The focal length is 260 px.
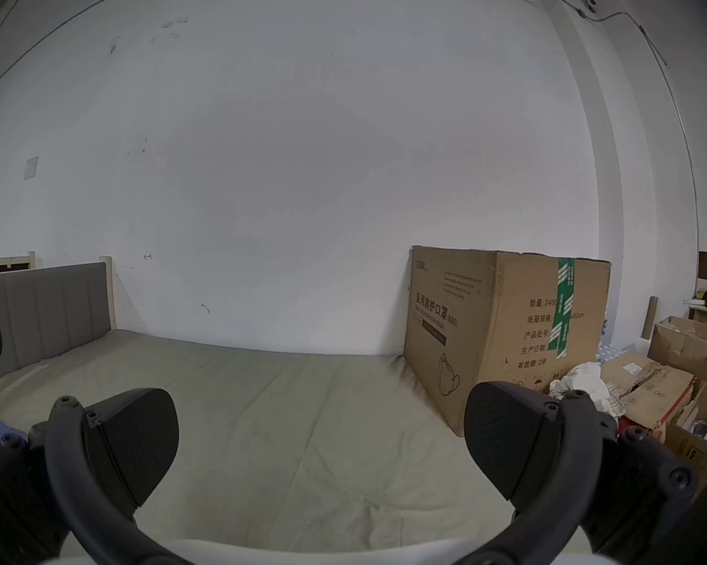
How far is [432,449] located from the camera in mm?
577

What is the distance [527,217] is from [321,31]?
1475 mm

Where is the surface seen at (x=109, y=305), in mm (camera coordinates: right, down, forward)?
(-1256, 156, 973)

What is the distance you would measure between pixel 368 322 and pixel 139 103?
66.87 inches

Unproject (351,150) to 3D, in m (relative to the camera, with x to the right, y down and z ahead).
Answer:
(0.001, -0.578, 1.065)

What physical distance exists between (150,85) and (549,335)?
6.746 feet

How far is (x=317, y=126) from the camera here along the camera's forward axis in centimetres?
103.1

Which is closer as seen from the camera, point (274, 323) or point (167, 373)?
point (167, 373)

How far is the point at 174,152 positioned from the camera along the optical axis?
961 millimetres

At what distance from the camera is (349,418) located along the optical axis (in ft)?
2.29

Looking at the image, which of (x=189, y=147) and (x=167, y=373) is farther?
(x=189, y=147)

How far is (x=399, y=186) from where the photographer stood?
1112 millimetres

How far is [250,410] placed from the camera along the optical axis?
67.3 centimetres

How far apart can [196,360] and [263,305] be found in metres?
0.38

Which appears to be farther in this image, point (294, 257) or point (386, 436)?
point (294, 257)

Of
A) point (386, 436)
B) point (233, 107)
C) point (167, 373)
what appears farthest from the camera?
point (233, 107)

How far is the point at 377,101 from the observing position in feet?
3.41

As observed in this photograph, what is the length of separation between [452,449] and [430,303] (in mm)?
509

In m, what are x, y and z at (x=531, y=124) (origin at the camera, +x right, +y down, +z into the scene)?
(1.075, -0.877, 1.135)

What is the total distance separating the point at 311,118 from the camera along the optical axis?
1021 mm

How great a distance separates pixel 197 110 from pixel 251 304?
0.99 meters

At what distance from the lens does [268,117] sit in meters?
1.00

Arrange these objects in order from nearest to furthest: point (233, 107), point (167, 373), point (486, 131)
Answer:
point (167, 373), point (233, 107), point (486, 131)
